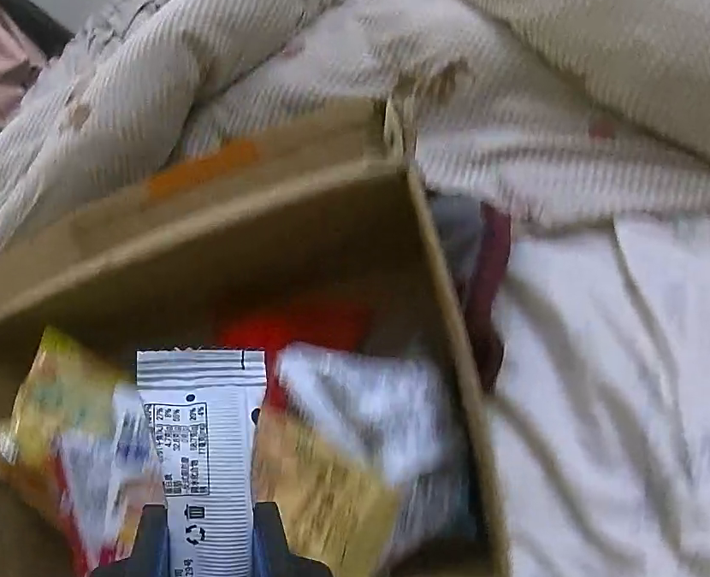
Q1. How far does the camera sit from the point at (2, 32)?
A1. 85.7 centimeters

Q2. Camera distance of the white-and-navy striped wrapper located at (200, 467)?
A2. 10.4 centimeters

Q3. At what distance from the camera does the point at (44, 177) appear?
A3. 43.8 centimeters

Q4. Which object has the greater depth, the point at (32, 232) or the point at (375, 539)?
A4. the point at (32, 232)

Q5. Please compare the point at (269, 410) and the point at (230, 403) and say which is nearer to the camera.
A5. the point at (230, 403)

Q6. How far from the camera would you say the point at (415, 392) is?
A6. 22.5 centimeters

